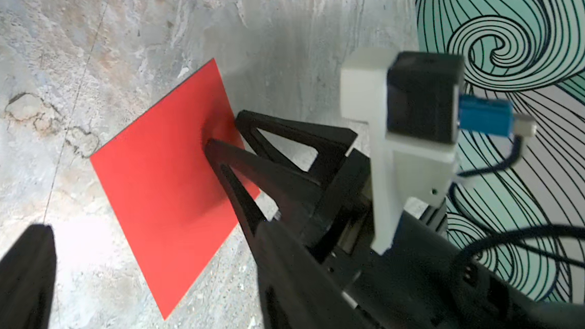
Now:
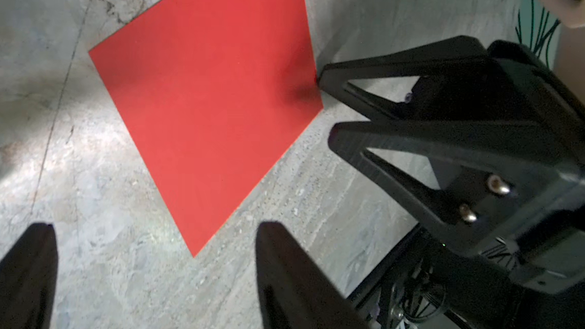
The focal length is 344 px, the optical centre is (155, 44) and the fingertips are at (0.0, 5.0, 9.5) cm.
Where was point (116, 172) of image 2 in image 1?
[86, 267]
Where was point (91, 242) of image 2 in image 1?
[69, 327]
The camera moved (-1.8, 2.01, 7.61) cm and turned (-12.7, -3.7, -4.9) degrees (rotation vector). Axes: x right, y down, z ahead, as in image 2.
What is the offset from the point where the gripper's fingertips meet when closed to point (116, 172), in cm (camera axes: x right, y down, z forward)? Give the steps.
In image 1: (86, 267)
Lens distortion: small, but non-square pixels can throw off triangulation
Estimated depth ≈ 14.2 cm
Right of the camera ≈ -1.6 cm
Down from the camera ≈ 4.9 cm
Offset = (right, down, depth) - fingertips = (-1.6, 4.9, 14.2) - (0.0, 5.0, 9.5) = (-1.6, -0.1, 4.7) cm
Between the fingers? no
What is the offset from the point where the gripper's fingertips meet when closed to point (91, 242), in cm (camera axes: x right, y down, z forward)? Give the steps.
In image 1: (69, 327)
Lens distortion: small, but non-square pixels can throw off triangulation
Estimated depth ≈ 14.1 cm
Right of the camera ≈ -2.6 cm
Down from the camera ≈ 7.6 cm
Offset = (right, down, depth) - fingertips = (-2.6, 7.6, 14.1) - (0.0, 5.0, 9.5) = (-2.6, 2.6, 4.6) cm
Between the fingers? no
